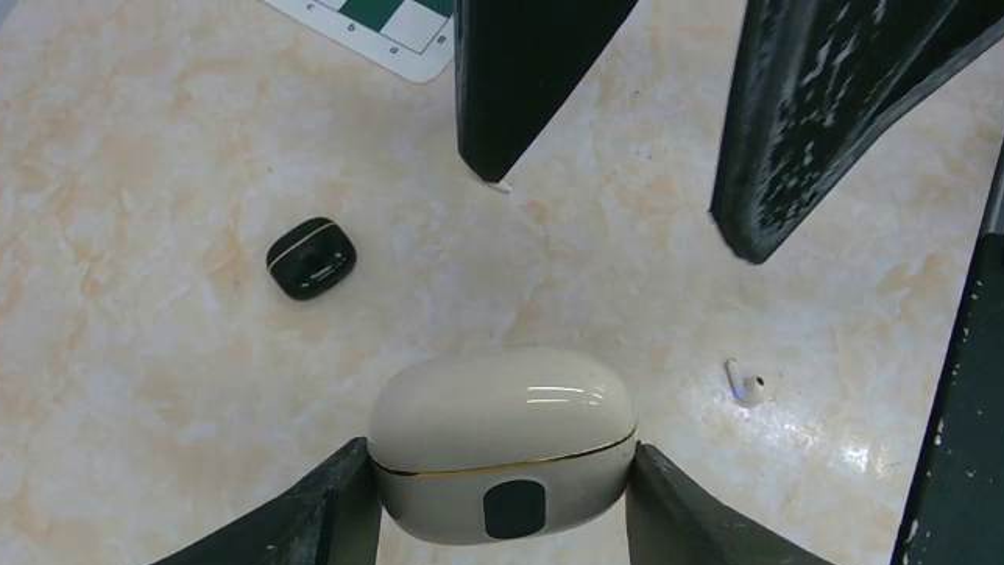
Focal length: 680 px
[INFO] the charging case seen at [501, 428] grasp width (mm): 50
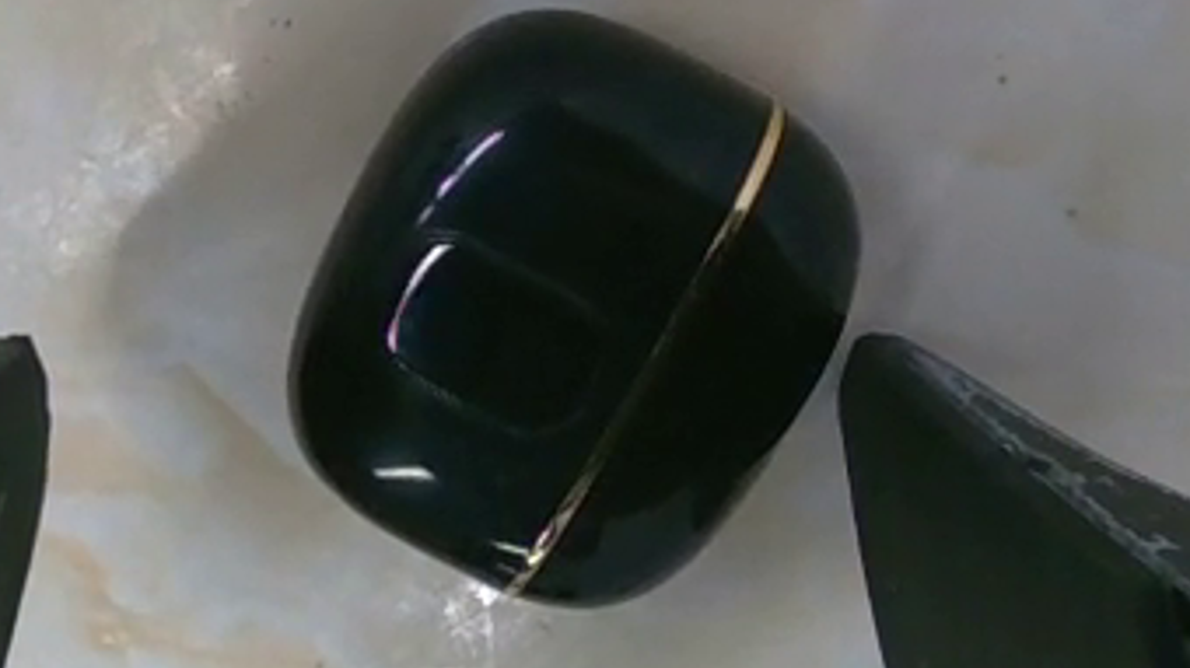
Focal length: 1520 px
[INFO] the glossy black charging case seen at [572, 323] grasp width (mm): 43
